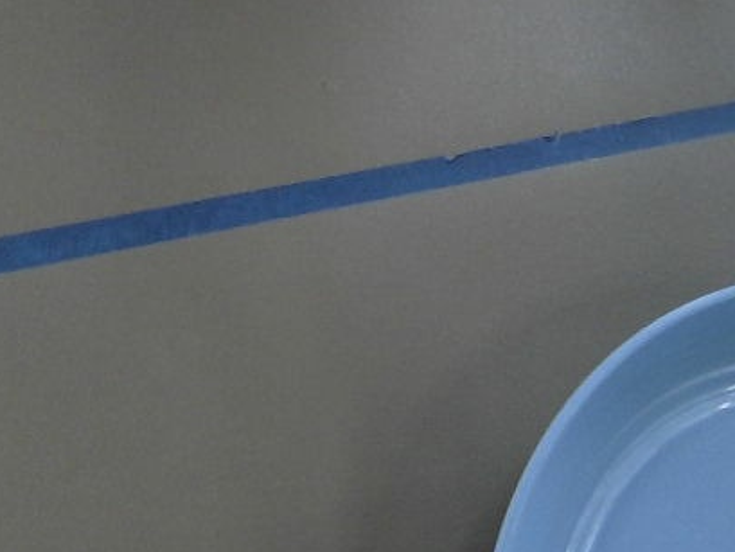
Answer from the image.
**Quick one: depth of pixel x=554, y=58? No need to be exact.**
244 mm

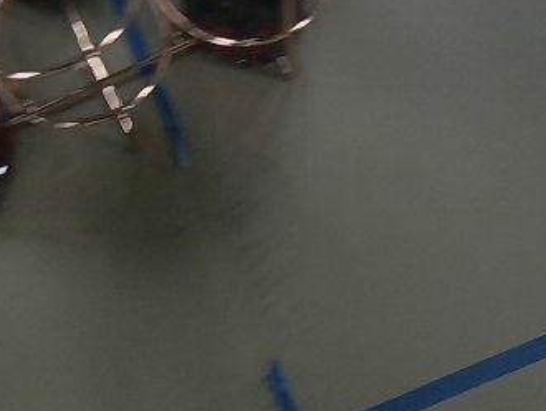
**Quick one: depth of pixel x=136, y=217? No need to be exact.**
411 mm

